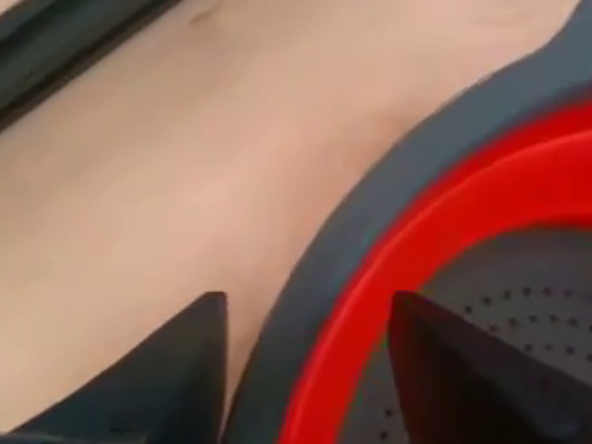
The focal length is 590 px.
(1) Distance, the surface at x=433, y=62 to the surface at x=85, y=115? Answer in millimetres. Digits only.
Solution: 114
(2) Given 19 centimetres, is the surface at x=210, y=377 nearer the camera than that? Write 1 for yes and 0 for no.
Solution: 1
